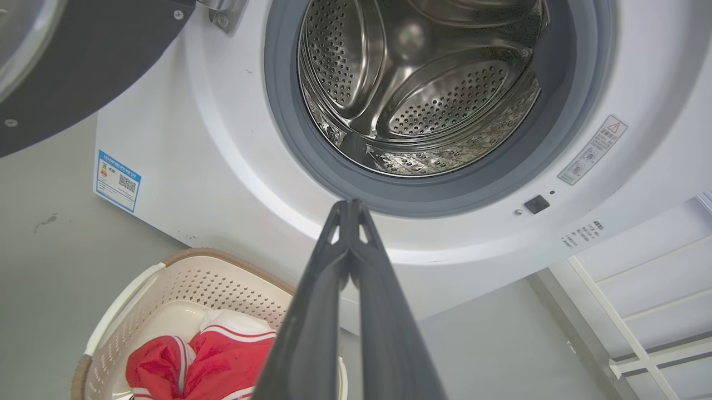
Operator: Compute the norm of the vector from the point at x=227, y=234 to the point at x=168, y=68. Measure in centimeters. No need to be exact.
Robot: About 26 centimeters, straight-line.
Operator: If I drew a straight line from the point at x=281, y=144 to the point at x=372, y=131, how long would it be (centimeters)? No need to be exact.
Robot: Around 44 centimeters, point to point.
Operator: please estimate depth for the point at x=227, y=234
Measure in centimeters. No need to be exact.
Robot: It's 46 centimeters away.
